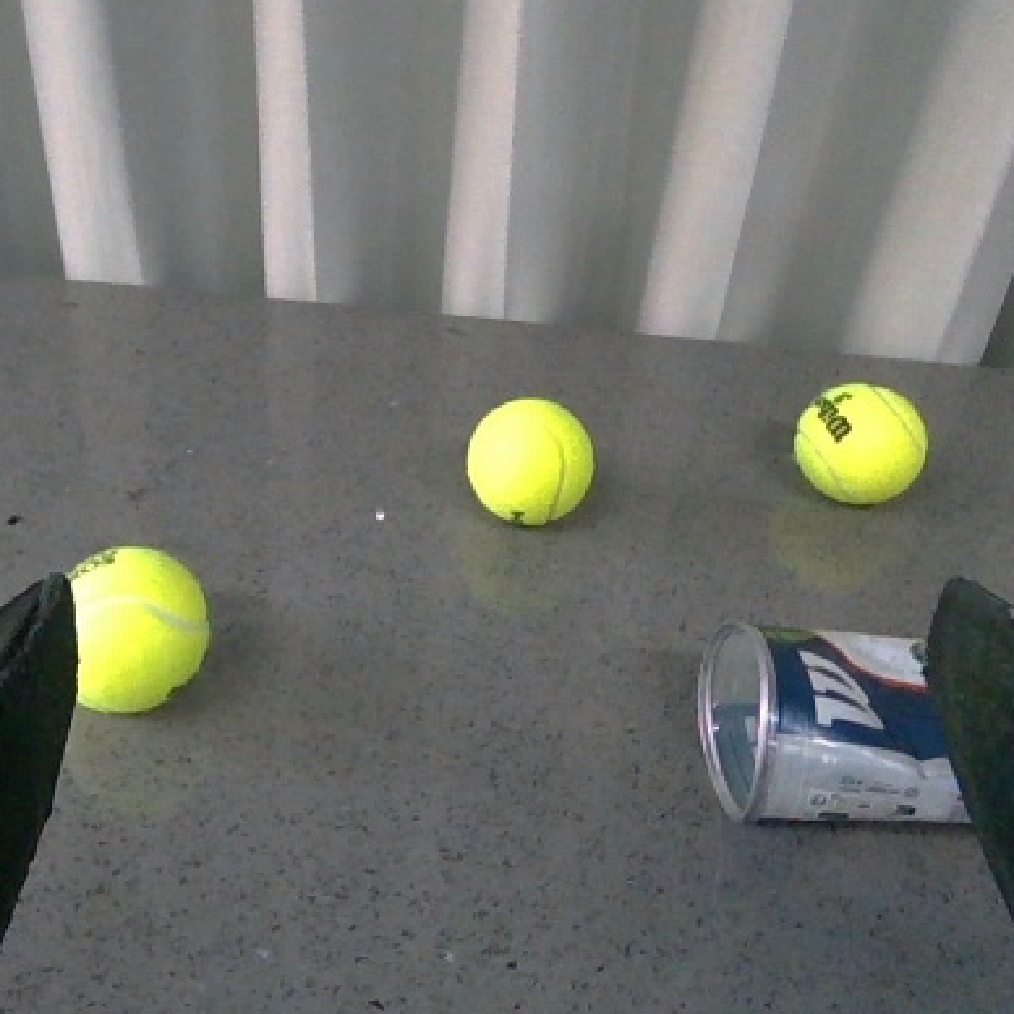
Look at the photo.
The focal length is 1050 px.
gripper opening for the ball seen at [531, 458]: 65 millimeters.
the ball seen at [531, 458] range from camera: 530 millimeters.
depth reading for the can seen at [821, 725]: 366 millimeters.
